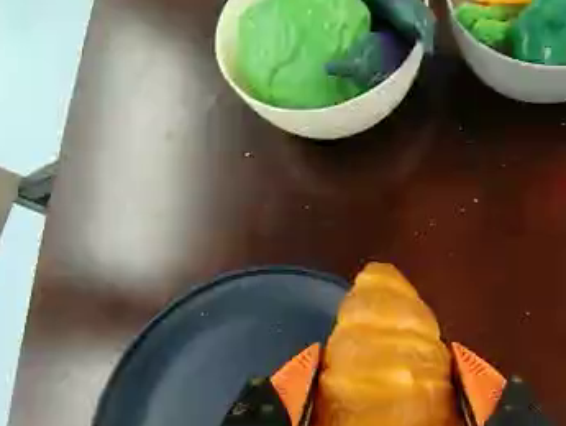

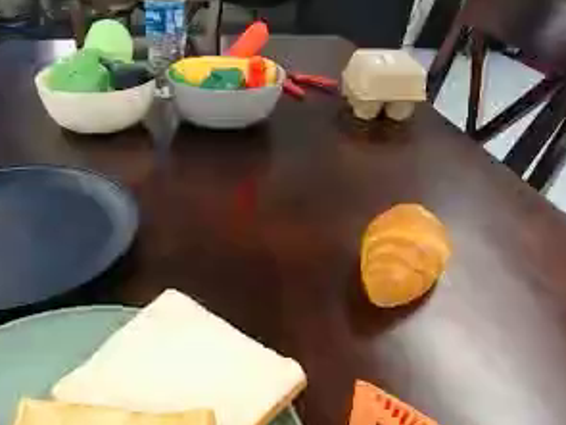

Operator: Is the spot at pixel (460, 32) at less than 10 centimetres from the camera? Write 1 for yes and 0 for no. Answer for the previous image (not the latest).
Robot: 0
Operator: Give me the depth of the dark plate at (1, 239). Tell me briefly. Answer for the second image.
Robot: About 39.0 centimetres.
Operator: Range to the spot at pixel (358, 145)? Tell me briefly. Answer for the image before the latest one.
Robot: The depth is 35.2 centimetres.
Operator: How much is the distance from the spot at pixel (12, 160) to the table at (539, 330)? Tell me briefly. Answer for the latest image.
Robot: 56.8 centimetres
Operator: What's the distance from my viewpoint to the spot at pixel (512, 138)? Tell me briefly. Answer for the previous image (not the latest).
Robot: It's 30.3 centimetres away.
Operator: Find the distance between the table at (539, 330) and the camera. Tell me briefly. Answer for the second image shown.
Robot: About 38.8 centimetres.
